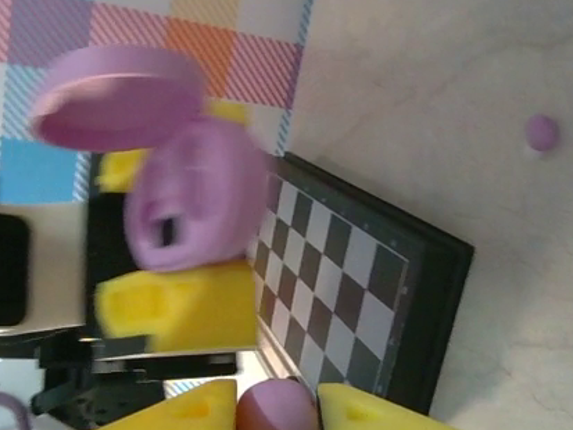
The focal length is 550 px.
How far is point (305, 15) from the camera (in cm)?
72.5
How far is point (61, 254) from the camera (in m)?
0.213
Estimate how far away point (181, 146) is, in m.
0.149
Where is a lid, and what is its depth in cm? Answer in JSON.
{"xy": [106, 99], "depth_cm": 13.9}
